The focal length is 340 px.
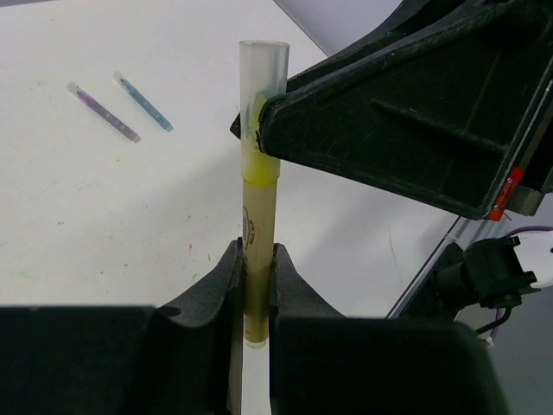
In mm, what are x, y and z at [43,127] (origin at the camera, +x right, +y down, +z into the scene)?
(-295, -105, 426)

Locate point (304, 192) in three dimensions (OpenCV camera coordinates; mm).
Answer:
(46, -28, 537)

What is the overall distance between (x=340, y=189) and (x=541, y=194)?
0.46 metres

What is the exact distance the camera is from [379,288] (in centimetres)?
50.9

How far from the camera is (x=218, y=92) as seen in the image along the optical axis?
563 millimetres

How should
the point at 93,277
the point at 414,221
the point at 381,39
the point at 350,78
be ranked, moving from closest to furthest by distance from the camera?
the point at 350,78 < the point at 381,39 < the point at 93,277 < the point at 414,221

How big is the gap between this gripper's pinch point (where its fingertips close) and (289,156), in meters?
0.07

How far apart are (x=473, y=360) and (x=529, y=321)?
0.74 meters

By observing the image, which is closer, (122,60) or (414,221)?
(122,60)

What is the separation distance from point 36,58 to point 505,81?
0.57m

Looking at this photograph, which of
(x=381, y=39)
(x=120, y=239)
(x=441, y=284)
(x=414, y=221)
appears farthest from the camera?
(x=414, y=221)

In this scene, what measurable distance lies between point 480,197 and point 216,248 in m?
0.36

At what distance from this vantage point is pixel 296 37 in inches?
28.37

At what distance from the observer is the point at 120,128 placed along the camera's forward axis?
1.514 ft

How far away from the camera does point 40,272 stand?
355mm

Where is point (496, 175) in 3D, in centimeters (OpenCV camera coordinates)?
(7.2, -1.1, 10.8)

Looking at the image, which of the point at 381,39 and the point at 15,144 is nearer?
the point at 381,39

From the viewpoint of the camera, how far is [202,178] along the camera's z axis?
480 millimetres

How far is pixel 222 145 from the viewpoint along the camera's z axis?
51.8cm

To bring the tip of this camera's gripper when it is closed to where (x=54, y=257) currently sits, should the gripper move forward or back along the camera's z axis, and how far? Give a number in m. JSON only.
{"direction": "forward", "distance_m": 0.217}

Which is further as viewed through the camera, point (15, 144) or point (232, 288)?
point (15, 144)

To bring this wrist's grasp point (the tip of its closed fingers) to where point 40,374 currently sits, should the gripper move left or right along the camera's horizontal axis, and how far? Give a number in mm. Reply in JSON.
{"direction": "left", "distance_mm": 16}

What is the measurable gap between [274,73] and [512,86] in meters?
0.08

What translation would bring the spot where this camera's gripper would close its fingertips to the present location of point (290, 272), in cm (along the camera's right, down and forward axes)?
(1.1, 0.2, -4.1)

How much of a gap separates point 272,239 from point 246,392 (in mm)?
49

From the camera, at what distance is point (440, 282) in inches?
20.53

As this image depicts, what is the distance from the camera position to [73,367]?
32 mm
